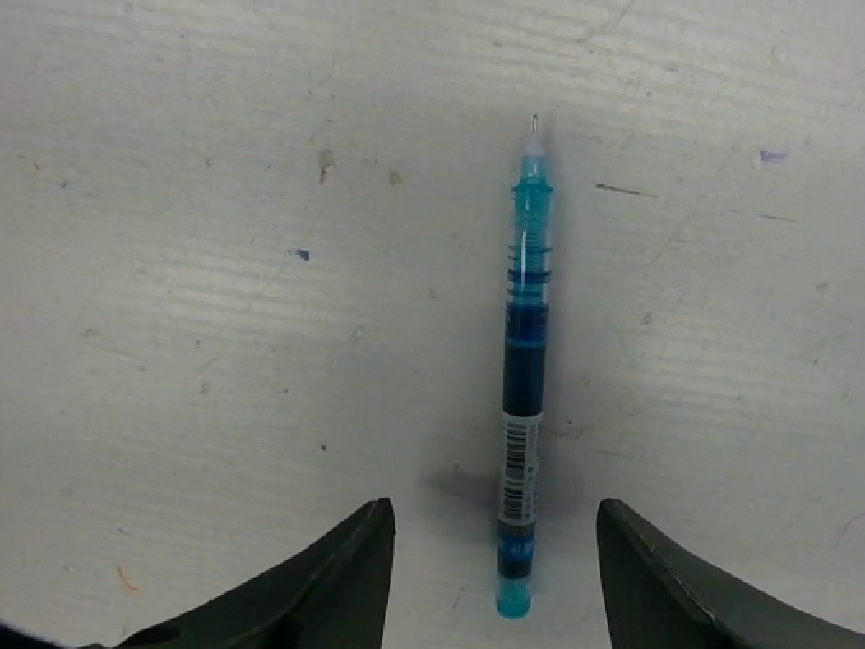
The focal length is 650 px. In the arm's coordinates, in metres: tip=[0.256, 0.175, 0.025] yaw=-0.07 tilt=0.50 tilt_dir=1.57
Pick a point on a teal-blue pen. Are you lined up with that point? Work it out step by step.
Teal-blue pen: at (520, 413)
Spot straight below the gripper: (495, 468)
Offset right in the image ≈ 0.006 m
Offset up in the image ≈ 0.015 m
Image right, in the arm's axes = (cos(yaw), sin(yaw)) = (cos(-0.07), sin(-0.07)) = (0.998, -0.070)
Image up, in the arm's axes = (-sin(yaw), cos(yaw)) = (0.070, 0.998)
Move = offset right × image right + offset up × image up = 0.006 × (0.998, -0.070) + 0.015 × (0.070, 0.998) = (0.007, 0.015) m
Target = tip + move = (0.256, 0.175) + (0.007, 0.015) = (0.263, 0.190) m
Length of the move = √(0.007² + 0.015²) = 0.017 m
Lined up (within 0.02 m)? 0.017 < 0.02, so yes
